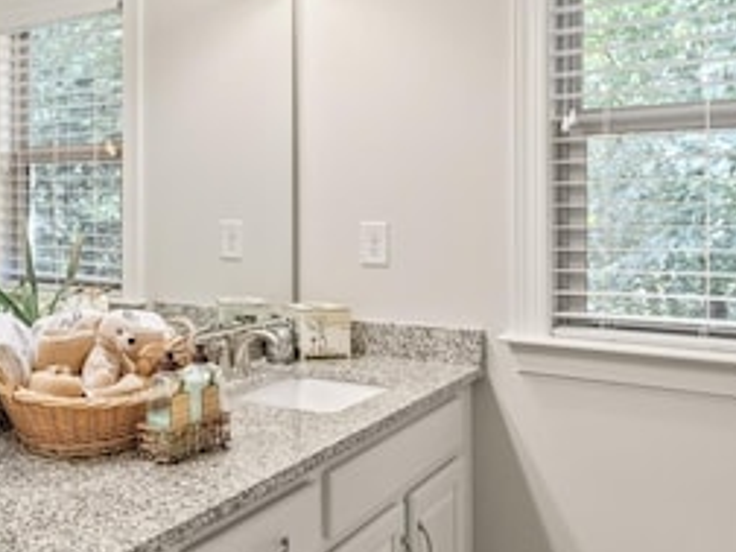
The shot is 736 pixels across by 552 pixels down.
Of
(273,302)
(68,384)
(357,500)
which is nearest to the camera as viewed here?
(68,384)

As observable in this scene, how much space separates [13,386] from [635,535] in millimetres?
1611

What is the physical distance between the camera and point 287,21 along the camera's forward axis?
2.52 m

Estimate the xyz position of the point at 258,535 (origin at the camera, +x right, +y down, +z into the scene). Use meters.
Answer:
(-0.19, 0.42, 1.38)

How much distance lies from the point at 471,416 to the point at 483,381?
103 millimetres

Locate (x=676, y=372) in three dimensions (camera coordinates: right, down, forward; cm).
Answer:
(68, 22, 224)

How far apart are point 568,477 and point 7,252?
1550 mm

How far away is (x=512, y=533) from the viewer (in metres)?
2.45

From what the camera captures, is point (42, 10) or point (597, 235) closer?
point (42, 10)

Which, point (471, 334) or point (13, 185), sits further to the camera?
point (471, 334)

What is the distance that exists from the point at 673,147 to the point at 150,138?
1.24 m

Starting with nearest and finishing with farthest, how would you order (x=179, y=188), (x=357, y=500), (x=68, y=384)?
(x=68, y=384) < (x=357, y=500) < (x=179, y=188)

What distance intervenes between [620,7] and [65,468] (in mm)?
1740

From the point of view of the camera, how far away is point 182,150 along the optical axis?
206cm

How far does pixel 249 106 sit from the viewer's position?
235cm

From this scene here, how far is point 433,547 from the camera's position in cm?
214

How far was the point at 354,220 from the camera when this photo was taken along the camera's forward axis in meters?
2.52

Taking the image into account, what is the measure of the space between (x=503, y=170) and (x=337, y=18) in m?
0.67

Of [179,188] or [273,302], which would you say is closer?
[179,188]

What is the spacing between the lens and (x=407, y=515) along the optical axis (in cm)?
200

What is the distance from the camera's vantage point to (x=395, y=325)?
2482 millimetres

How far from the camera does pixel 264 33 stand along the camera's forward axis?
2.43 metres

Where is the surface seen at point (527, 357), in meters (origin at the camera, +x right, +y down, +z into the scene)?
(0.38, 0.20, 2.36)
